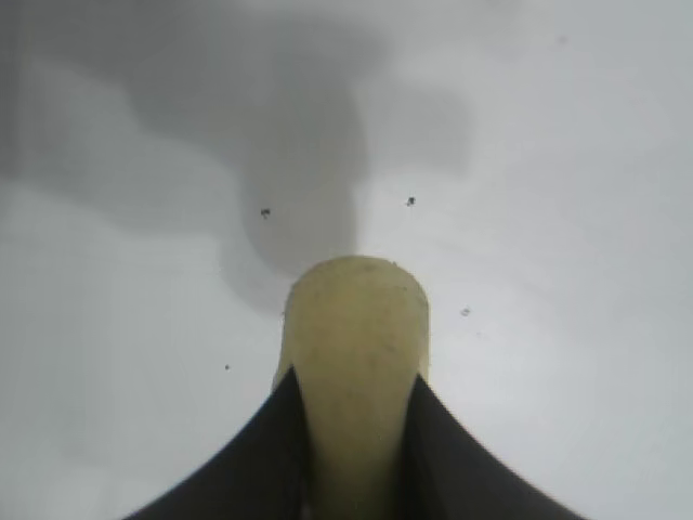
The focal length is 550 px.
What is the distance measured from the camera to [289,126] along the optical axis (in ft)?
0.59

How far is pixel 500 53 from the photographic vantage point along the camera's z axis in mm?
174

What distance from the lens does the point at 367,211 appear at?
0.19 m

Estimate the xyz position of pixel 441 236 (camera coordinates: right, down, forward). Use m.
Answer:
(0.031, -0.004, 0.191)

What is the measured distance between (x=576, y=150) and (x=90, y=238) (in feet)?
0.54

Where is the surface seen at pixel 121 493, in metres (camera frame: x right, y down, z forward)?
(-0.090, 0.097, 0.221)

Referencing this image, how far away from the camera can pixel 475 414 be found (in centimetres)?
21.4

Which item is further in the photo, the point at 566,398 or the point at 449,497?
the point at 566,398

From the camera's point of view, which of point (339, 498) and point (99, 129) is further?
point (99, 129)

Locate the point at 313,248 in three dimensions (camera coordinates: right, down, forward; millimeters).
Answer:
(-13, 0, 191)

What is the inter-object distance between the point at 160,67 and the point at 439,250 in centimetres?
10.8

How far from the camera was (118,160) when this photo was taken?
18.1 cm

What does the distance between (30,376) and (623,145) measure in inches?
8.75

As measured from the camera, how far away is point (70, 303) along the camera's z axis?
196 mm

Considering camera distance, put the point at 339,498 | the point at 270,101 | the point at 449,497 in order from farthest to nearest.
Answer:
1. the point at 270,101
2. the point at 339,498
3. the point at 449,497

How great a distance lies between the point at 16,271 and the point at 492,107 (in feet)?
0.55

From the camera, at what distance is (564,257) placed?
7.67 inches

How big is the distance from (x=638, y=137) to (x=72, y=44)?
0.18 m

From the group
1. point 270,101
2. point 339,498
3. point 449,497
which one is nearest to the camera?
point 449,497

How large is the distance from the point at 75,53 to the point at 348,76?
83 mm

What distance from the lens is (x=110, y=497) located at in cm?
22.1

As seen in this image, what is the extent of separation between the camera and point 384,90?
176 mm

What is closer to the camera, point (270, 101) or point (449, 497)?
point (449, 497)
